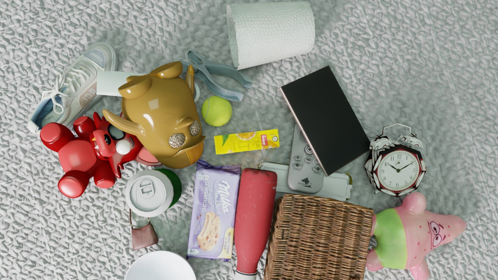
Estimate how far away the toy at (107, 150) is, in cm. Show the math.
Opposite edges: (59, 191), (153, 157)
Real size ≈ 20.5 cm
Size in pixels = √((153 - 59)² + (191 - 157)²) = 100 px
Focal length ≈ 360 px
Depth = focal length × real size / size in pixels = 360 × 20.5 / 100 = 73.8 cm
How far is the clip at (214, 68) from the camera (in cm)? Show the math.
Opposite edges: (187, 54), (251, 86)
Real size ≈ 15.0 cm
Size in pixels = √((251 - 187)² + (86 - 54)²) = 72 px
Depth = focal length × real size / size in pixels = 360 × 15.0 / 72 = 75.0 cm
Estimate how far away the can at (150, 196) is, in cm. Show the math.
Opposite edges: (125, 192), (181, 192)
Real size ≈ 11.2 cm
Size in pixels = 181 - 125 = 56 px
Depth = focal length × real size / size in pixels = 360 × 11.2 / 56 = 72.0 cm
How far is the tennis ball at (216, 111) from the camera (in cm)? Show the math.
Opposite edges: (201, 111), (232, 111)
Real size ≈ 6.6 cm
Size in pixels = 232 - 201 = 31 px
Depth = focal length × real size / size in pixels = 360 × 6.6 / 31 = 76.6 cm
